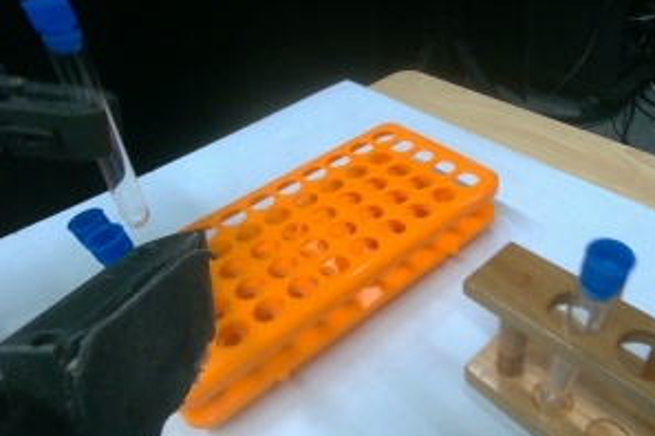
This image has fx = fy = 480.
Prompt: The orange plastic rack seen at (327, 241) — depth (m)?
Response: 0.30 metres.

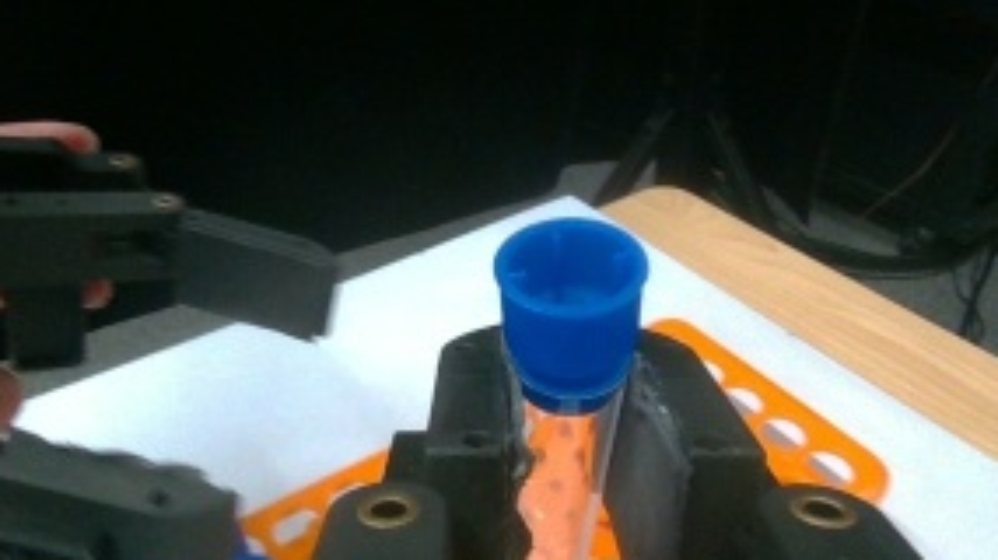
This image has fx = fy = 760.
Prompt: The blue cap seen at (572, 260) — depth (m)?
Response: 0.07 metres.

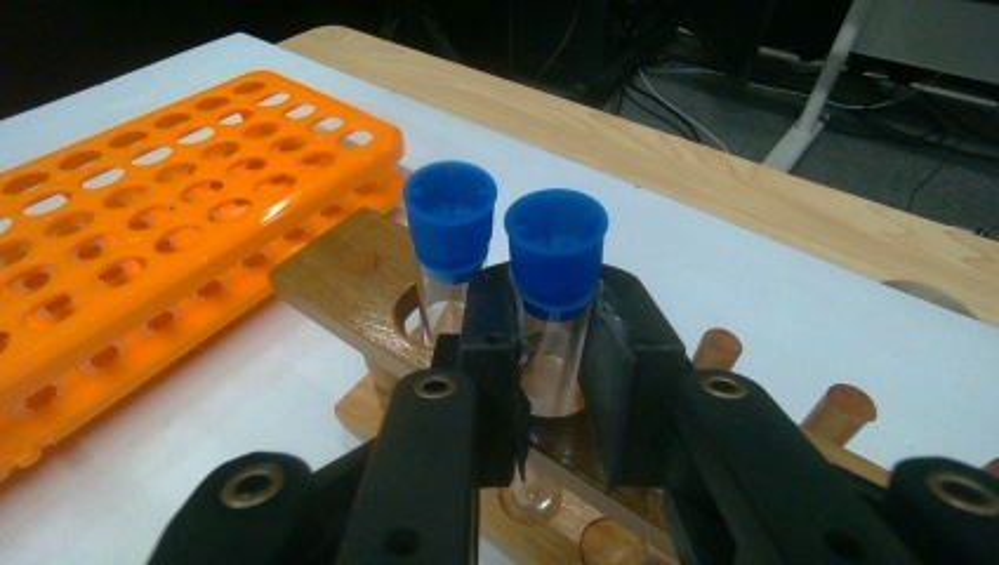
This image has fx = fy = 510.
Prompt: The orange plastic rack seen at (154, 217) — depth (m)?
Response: 0.21 metres.

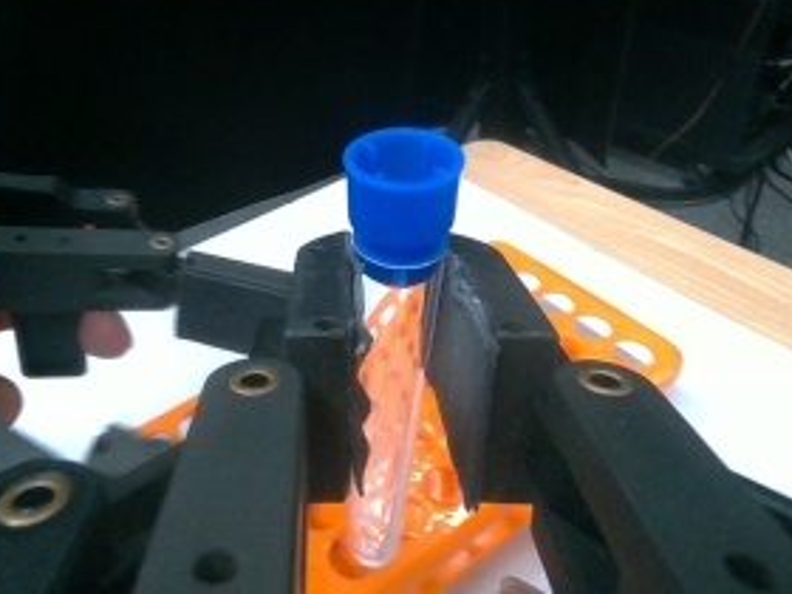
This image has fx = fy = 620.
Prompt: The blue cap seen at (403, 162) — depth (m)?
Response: 0.08 metres.

